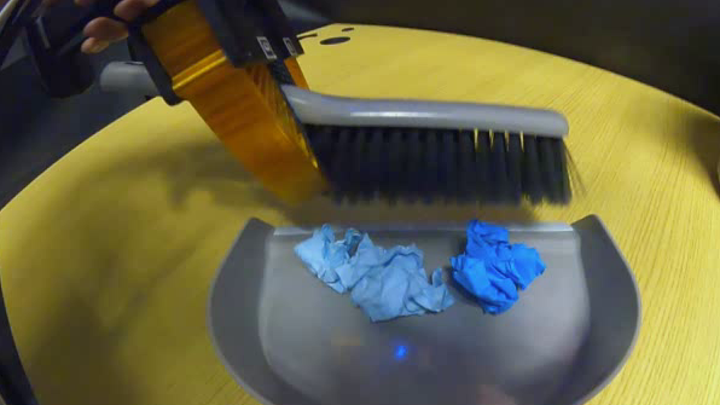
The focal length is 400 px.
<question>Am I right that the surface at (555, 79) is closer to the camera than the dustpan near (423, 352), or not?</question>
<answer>No</answer>
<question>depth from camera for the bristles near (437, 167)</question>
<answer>18.1 centimeters</answer>
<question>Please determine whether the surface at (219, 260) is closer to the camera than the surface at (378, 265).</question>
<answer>No</answer>
